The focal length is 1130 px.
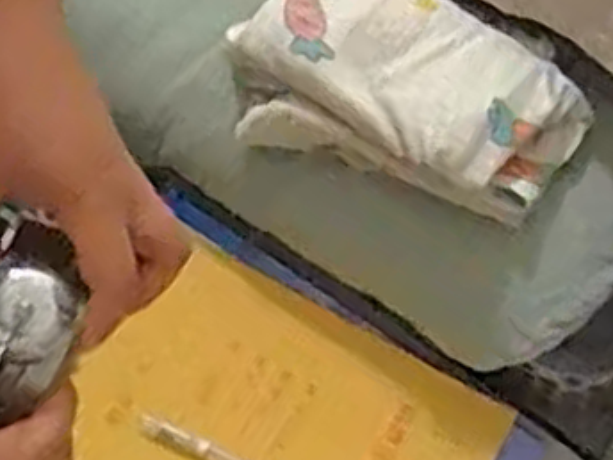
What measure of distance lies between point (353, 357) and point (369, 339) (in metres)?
0.015

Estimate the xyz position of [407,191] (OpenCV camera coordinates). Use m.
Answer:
(0.057, -0.022, 0.633)

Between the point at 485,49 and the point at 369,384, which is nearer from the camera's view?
the point at 485,49

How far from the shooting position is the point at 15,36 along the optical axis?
1.330 feet

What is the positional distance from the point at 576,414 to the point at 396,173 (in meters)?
0.193

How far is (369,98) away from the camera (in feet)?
1.977

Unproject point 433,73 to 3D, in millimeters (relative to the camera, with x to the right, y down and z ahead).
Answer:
(69, -84, 603)

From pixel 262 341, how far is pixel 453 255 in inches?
5.51

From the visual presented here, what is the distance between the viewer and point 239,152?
0.666 metres

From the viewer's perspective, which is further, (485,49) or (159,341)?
(159,341)

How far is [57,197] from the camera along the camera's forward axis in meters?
0.416

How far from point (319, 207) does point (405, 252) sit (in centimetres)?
5.8

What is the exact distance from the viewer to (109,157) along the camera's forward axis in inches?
16.66

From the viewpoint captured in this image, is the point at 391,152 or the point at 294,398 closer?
the point at 391,152

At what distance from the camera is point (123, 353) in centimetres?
69.1

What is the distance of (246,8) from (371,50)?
0.092m

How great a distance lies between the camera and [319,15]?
0.624 meters

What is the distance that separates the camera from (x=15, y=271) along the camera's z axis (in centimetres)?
42.0

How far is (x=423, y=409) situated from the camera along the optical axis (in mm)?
674

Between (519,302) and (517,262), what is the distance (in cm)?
2.2

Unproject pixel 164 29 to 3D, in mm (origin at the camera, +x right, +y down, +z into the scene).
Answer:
(-85, -121, 680)
